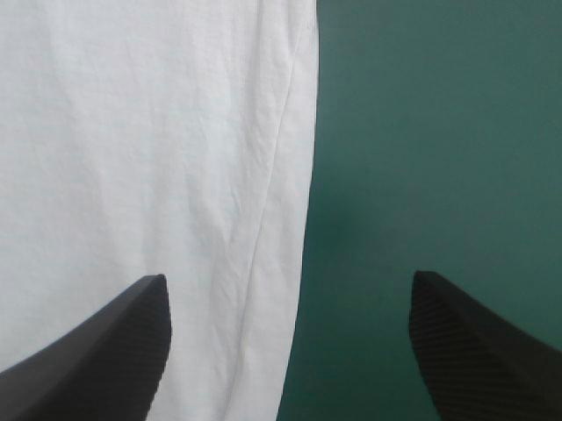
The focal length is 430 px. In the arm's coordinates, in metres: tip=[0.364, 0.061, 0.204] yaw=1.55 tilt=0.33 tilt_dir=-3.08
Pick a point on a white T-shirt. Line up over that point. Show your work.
White T-shirt: at (156, 118)
Where the gripper would land: (287, 240)
Gap right in the picture ≈ -0.073 m
Gap up in the picture ≈ 0.065 m
Picture right, in the arm's axes = (cos(yaw), sin(yaw)) = (cos(1.55), sin(1.55)) = (0.021, 1.000)
Picture up, in the arm's axes = (-sin(yaw), cos(yaw)) = (-1.000, 0.021)
Move = gap right × picture right + gap up × picture up = -0.073 × (0.021, 1.000) + 0.065 × (-1.000, 0.021) = (-0.067, -0.072) m
New position = tip + move = (0.364, 0.061) + (-0.067, -0.072) = (0.297, -0.011) m
Distance to move = √((-0.067)² + (-0.072)²) = 0.098 m
Lined up already (within 0.02 m)? 0.098 ≥ 0.02, so no
